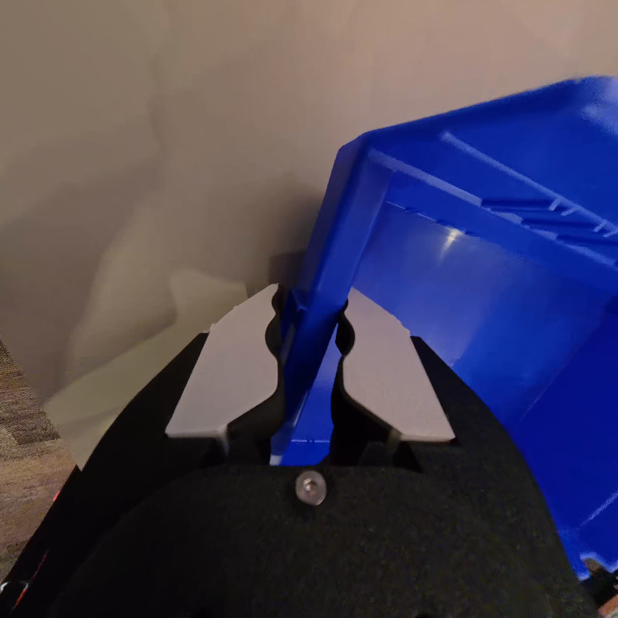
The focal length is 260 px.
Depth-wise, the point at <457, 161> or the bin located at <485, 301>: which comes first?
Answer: point at <457, 161>
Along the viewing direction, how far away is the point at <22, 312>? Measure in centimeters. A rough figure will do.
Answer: 12
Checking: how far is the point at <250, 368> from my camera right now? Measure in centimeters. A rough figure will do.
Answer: 8
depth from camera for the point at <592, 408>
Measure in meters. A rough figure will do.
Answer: 0.22
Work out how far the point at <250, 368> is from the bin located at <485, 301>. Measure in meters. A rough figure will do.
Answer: 0.18
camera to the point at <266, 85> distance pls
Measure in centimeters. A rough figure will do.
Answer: 11
